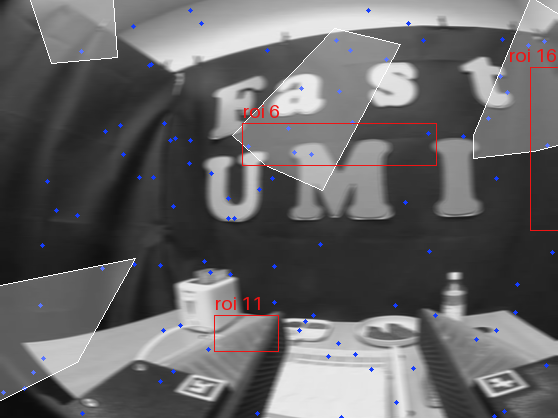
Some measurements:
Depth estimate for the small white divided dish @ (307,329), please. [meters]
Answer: approx. 0.685m
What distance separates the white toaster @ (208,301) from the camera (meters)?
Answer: approx. 0.667m
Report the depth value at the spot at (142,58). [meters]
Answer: approx. 1.085m
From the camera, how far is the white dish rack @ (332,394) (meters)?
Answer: approx. 0.359m
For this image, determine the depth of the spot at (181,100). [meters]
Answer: approx. 1.250m
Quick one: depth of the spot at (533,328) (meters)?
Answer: approx. 0.414m
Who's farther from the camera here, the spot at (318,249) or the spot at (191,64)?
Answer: the spot at (191,64)
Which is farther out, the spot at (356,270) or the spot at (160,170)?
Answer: the spot at (160,170)
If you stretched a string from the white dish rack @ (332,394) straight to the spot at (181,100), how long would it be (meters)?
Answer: approx. 1.410m
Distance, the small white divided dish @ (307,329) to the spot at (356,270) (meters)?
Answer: approx. 0.274m
